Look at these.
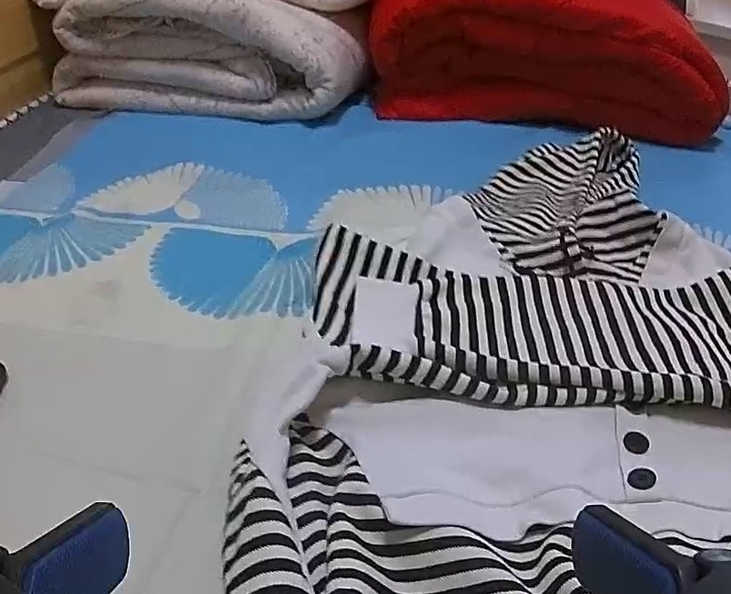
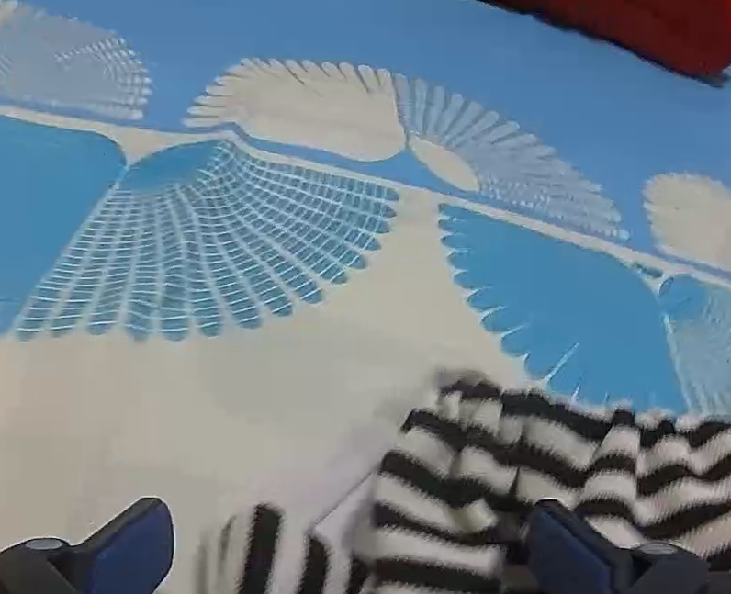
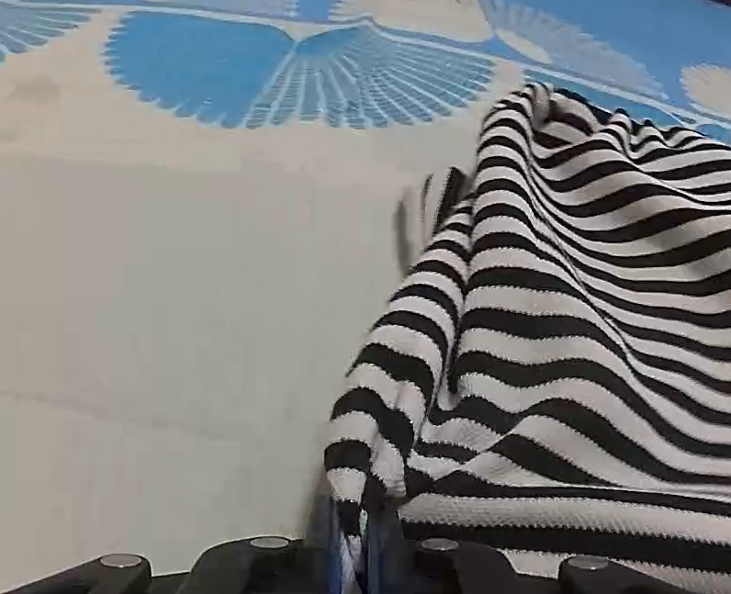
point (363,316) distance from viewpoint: 28.6 centimetres
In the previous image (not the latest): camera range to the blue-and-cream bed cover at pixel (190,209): 32.3 centimetres
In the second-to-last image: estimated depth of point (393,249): 34.2 centimetres
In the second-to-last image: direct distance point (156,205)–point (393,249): 11.9 centimetres
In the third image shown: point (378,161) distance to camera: 36.7 centimetres
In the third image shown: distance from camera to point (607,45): 57.1 centimetres
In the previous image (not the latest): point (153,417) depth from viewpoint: 23.5 centimetres
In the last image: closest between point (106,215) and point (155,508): Point (155,508)
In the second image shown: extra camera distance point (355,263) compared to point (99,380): 8.6 centimetres
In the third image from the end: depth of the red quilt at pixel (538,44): 95.7 centimetres
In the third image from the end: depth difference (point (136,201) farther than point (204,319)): 21.4 centimetres
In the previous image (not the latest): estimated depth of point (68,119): 36.0 centimetres
